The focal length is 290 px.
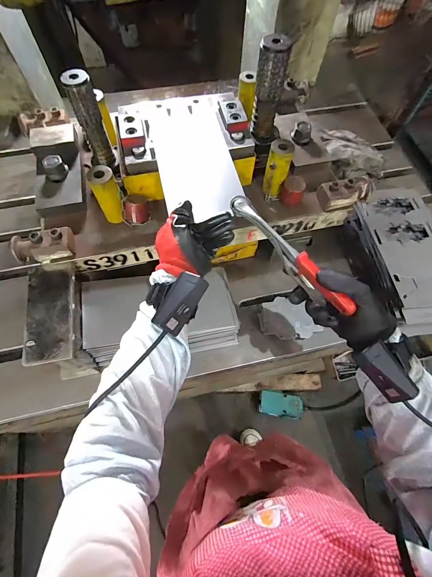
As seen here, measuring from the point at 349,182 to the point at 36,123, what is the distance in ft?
2.10

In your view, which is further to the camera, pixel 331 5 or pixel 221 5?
pixel 221 5

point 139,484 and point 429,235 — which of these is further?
point 429,235

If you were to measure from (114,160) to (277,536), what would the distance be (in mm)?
590

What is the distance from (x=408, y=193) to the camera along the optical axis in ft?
2.18

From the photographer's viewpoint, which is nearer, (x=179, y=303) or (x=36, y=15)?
(x=179, y=303)

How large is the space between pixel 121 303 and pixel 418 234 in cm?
63.1

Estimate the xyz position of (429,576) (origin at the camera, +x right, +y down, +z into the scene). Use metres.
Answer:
(0.159, 0.214, 0.214)

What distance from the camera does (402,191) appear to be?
68.0cm

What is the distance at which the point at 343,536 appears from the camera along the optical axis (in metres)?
0.23

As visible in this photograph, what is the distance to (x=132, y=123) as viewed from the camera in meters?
0.50

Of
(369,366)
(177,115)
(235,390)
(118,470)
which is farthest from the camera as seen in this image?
(235,390)

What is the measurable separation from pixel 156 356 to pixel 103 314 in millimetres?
247

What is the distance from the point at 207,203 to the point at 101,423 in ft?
1.06

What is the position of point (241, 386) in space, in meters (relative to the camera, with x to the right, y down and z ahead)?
(0.116, 0.454, 1.335)

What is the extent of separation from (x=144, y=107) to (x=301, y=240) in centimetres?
39.3

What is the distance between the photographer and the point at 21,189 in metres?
0.76

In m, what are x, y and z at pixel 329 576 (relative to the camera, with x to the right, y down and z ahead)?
(0.079, 0.199, 0.199)

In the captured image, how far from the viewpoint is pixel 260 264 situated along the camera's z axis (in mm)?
631

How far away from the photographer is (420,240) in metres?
0.59

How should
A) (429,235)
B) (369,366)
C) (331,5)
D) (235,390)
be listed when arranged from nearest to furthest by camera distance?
(369,366) → (429,235) → (331,5) → (235,390)

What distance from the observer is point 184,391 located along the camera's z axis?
4.150 ft

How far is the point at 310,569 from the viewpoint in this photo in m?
0.20
